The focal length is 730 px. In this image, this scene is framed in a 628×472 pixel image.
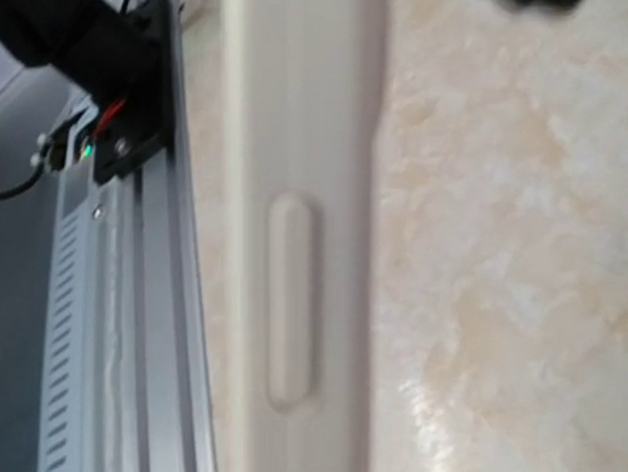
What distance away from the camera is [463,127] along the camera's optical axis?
319mm

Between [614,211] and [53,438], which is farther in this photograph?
[53,438]

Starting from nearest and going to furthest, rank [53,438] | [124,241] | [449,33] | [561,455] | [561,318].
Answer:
[561,455], [561,318], [449,33], [53,438], [124,241]

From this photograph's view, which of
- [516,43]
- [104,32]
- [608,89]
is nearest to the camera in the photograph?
[608,89]

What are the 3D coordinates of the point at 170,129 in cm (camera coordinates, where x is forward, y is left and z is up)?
(47.1, 9.5, 7.1)

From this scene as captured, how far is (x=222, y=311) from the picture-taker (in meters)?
0.36

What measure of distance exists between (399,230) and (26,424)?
0.26 m

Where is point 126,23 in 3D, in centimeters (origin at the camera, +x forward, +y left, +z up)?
(51.3, 13.8, 15.6)

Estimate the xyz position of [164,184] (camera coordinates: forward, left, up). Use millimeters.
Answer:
(447, 93, 32)

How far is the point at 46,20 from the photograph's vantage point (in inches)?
17.62

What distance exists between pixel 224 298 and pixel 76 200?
0.20 meters

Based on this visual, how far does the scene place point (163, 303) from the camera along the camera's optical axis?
0.39m

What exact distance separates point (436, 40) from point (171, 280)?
189 mm

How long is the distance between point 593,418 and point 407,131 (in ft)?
0.54

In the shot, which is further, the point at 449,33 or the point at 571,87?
the point at 449,33

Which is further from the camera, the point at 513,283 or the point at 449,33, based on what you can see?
the point at 449,33

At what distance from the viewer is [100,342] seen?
40.3cm

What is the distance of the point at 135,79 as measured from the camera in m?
0.52

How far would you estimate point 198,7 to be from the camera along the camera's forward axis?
554 millimetres

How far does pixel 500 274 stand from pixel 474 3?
0.16 metres

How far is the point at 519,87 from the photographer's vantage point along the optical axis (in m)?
0.31

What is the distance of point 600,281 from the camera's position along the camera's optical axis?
0.798 feet

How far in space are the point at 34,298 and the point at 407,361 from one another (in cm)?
30.3
